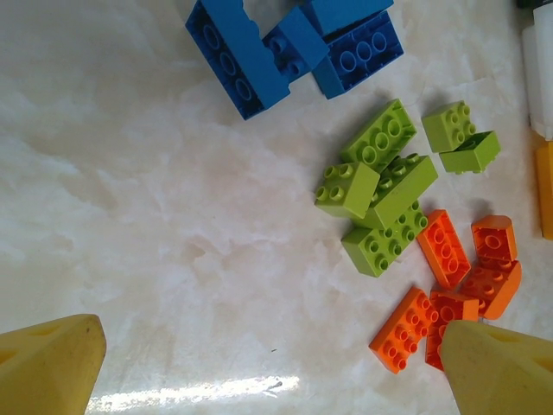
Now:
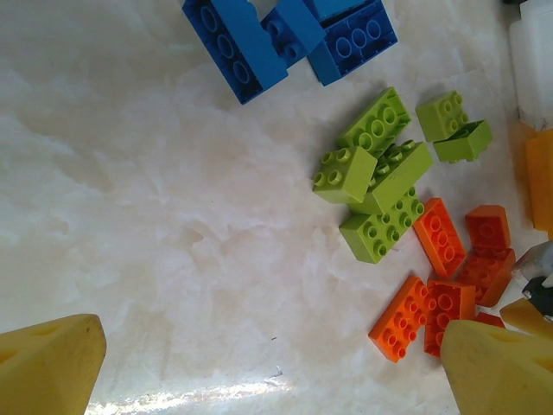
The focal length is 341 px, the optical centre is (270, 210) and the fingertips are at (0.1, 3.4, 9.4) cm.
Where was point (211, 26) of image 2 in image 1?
[214, 44]
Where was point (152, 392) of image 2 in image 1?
[154, 402]
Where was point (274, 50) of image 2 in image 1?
[276, 68]
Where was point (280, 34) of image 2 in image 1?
[282, 50]
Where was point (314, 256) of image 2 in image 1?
[316, 269]
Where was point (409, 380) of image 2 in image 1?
[409, 391]
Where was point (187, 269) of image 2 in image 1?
[188, 283]
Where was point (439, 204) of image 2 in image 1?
[443, 216]
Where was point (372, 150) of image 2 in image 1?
[376, 164]
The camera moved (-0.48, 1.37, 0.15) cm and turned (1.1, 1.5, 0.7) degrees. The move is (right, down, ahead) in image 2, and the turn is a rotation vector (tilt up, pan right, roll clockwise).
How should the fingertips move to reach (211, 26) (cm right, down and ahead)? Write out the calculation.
In image 1: (214, 44)
Lens distortion: small
Corrected for the turn = (214, 44) rotated by (-1.1, -1.5, -0.7) degrees = (203, 52)
Disparity in y = 52 - 26 = 26 px
Pixels from centre = 52 - 210 = -158 px
Depth = (focal length · move down - pixels from centre · move ahead) / disparity = (341 · 1.37 - (-158) · 0.15) / 26 = (467.17 - (-23.7)) / 26 = 490.87 / 26 = 18.9 cm
Right of the camera = (x - centre x) · depth / focal length = (211 - 270) · 18.9 / 341 = -3.3 cm
Down from the camera = (y - centre y) · depth / focal length = (26 - 210) · 18.9 / 341 = -10.2 cm
Offset = (right, down, depth) - fingertips = (-3.3, -10.2, 18.9) - (0.1, 3.4, 9.4) = (-3.4, -13.6, 9.5) cm
Is that point where the fingertips would close? no
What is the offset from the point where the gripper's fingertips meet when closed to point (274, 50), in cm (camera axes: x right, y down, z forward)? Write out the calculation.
In image 1: (276, 68)
Lens distortion: small
Corrected for the turn = (276, 68) rotated by (-1.1, -1.5, -0.7) degrees = (265, 76)
Disparity in y = 76 - 50 = 26 px
Pixels from centre = 76 - 210 = -134 px
Depth = (focal length · move down - pixels from centre · move ahead) / disparity = (341 · 1.37 - (-134) · 0.15) / 26 = (467.17 - (-20.1)) / 26 = 487.27 / 26 = 18.7 cm
Right of the camera = (x - centre x) · depth / focal length = (274 - 270) · 18.7 / 341 = 0.2 cm
Down from the camera = (y - centre y) · depth / focal length = (50 - 210) · 18.7 / 341 = -8.8 cm
Offset = (right, down, depth) - fingertips = (0.2, -8.8, 18.7) - (0.1, 3.4, 9.4) = (0.1, -12.2, 9.3) cm
Is that point where the fingertips would close? no
